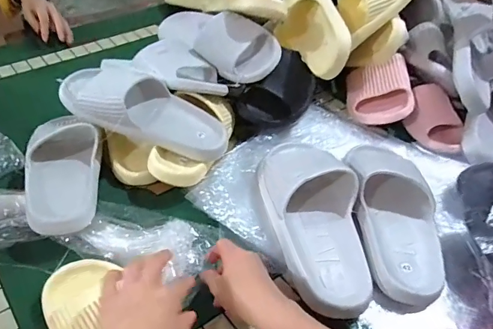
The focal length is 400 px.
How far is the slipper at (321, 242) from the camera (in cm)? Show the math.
Opposite edges: (303, 144), (326, 317)
Physical size parallel to the image plane ≈ 23.0 cm
Apparent size = sqrt((326 - 303)^2 + (317 - 144)^2) = 175 px
Distance = focal length * physical size / apparent size = 400 * 23.0 / 175 = 52.6 cm
